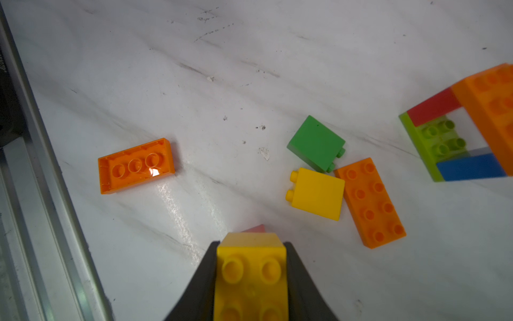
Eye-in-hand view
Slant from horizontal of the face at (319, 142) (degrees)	0
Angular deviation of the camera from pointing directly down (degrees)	10
